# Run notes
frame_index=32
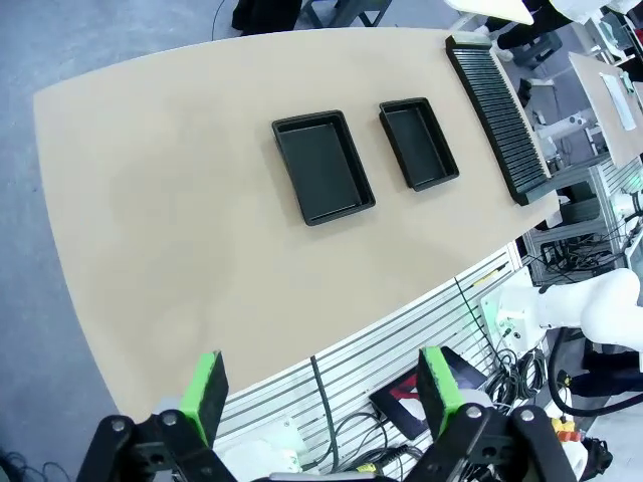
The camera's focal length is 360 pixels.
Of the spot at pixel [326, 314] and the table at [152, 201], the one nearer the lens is the table at [152, 201].
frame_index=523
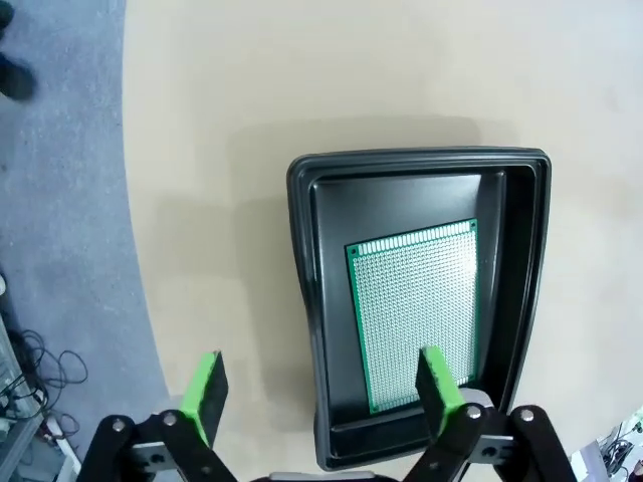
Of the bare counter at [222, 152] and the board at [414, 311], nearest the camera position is the bare counter.
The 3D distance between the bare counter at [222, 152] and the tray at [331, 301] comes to 98 millimeters.
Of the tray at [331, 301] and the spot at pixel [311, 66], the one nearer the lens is the spot at pixel [311, 66].
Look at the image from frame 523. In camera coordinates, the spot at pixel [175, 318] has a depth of 186 millimeters.
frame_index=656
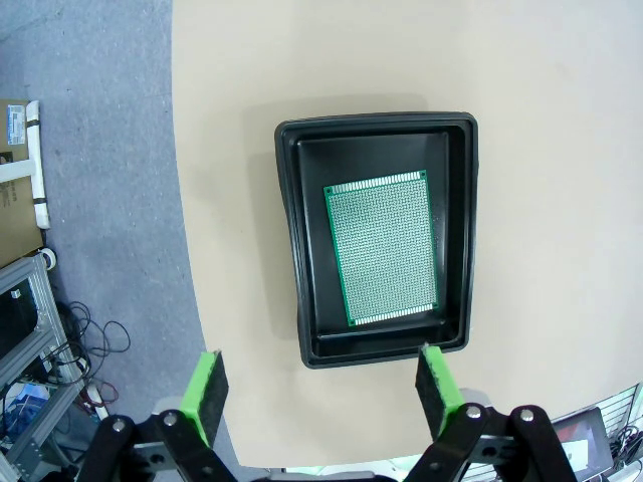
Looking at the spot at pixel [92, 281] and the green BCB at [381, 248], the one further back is the spot at pixel [92, 281].
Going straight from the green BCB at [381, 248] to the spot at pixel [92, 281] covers 1325 millimeters.
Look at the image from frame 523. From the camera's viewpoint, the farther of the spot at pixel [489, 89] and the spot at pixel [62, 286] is the spot at pixel [62, 286].
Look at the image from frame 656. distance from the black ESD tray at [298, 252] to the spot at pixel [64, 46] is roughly 1350 millimeters
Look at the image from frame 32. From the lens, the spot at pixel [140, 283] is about 495 millimeters away.
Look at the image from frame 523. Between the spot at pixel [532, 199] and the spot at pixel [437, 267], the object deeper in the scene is the spot at pixel [437, 267].
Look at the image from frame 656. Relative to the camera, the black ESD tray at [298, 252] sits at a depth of 250 millimeters.
